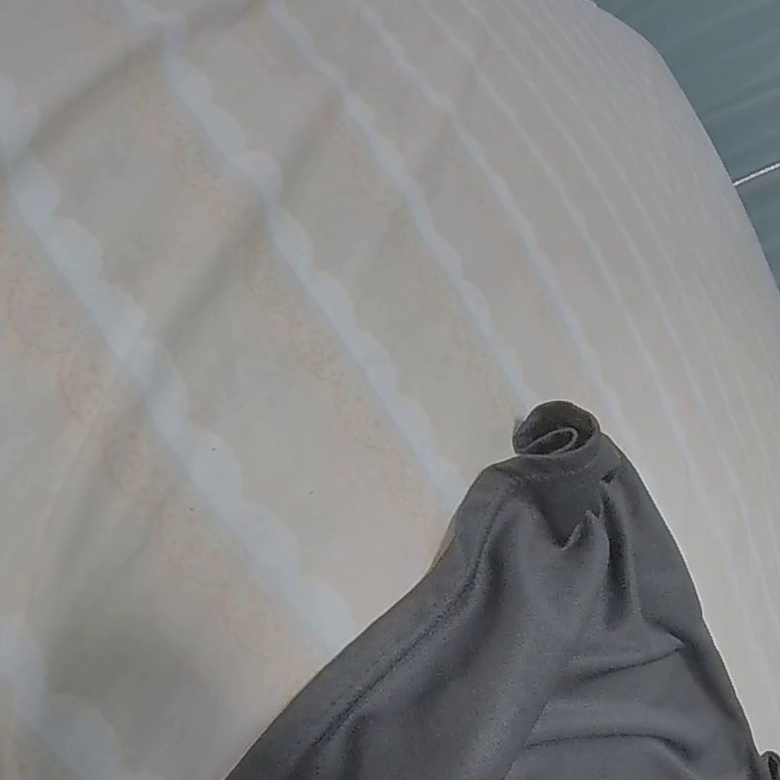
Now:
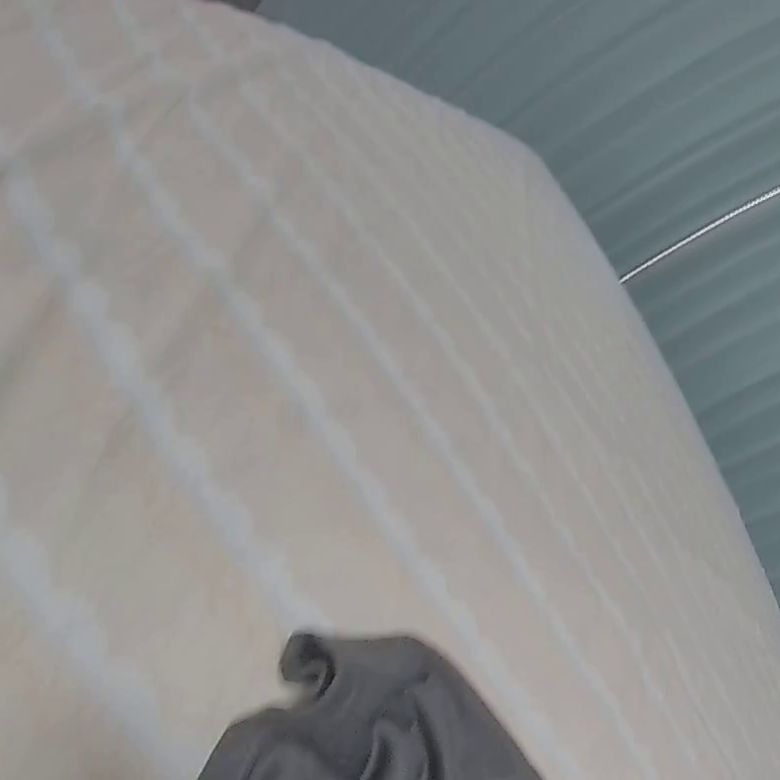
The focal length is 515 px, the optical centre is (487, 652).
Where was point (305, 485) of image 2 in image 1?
[527, 301]
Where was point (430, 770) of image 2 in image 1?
[611, 554]
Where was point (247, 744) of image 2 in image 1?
[493, 490]
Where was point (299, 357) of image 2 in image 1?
[515, 199]
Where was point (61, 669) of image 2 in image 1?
[364, 392]
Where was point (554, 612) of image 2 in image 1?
[690, 460]
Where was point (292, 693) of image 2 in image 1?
[529, 458]
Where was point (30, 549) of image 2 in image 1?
[338, 293]
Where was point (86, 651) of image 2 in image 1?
[382, 383]
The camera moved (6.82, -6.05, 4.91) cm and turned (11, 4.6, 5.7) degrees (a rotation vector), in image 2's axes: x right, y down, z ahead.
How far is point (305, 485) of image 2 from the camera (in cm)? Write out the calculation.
Match in image 1: (527, 301)
Lens distortion: too large to triangulate
Depth by eye ≈ 22.4 cm
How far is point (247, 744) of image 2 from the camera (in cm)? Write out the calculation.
Match in image 1: (493, 490)
Lens distortion: too large to triangulate
Depth by eye ≈ 16.9 cm
